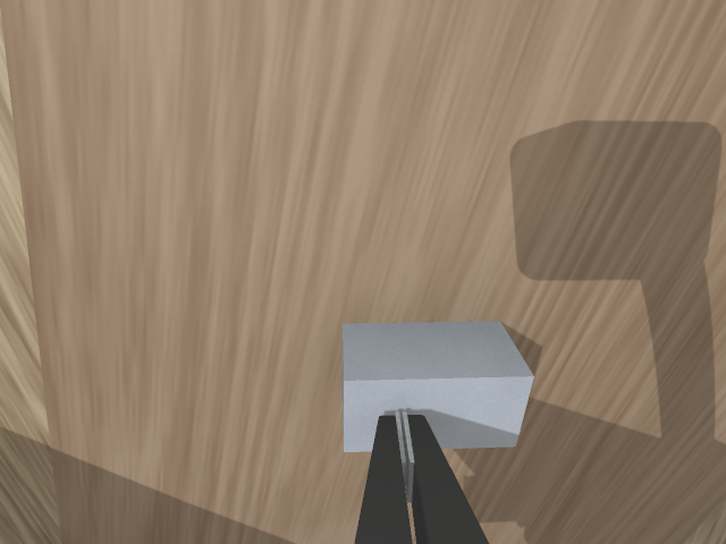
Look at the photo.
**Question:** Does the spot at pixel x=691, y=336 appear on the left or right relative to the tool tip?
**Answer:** Right.

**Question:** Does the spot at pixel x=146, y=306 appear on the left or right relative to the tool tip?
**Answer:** Left.

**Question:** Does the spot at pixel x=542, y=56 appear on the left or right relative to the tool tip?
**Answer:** Right.

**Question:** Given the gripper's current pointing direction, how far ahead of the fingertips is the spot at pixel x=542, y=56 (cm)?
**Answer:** About 2.5 centimetres.

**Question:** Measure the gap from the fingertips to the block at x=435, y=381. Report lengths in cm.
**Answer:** About 1.6 centimetres.

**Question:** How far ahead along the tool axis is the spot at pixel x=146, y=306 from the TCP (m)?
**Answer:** About 0.023 metres.

